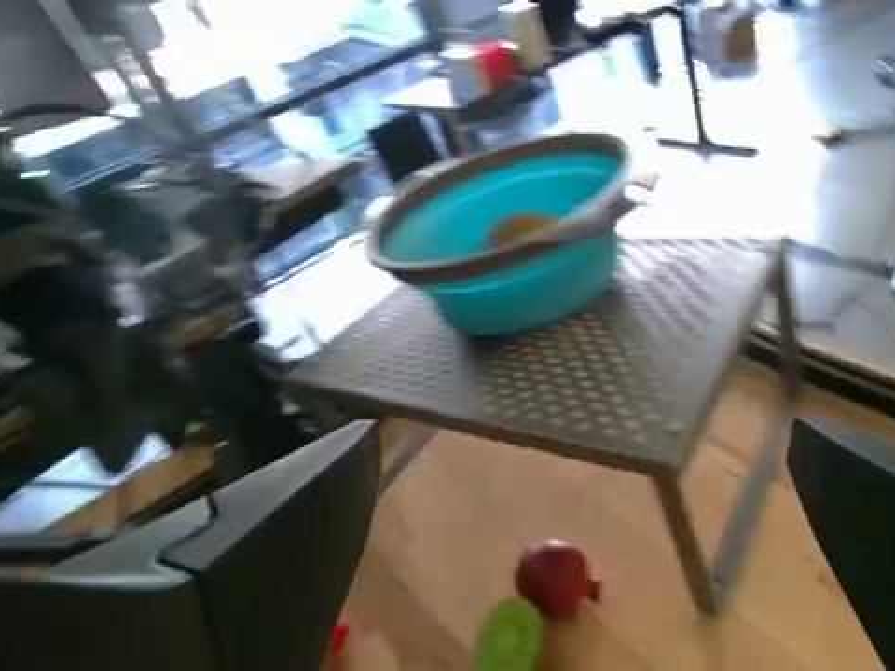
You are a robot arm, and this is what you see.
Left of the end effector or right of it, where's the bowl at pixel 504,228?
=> left
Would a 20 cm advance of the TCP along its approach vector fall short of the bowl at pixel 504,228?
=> yes
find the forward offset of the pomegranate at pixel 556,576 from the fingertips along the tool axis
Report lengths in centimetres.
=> about 19.2 cm
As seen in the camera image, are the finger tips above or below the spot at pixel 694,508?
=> above
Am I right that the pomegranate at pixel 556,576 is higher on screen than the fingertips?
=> no
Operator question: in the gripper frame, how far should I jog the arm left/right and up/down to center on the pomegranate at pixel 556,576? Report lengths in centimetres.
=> 0.1 cm left; 20.8 cm down
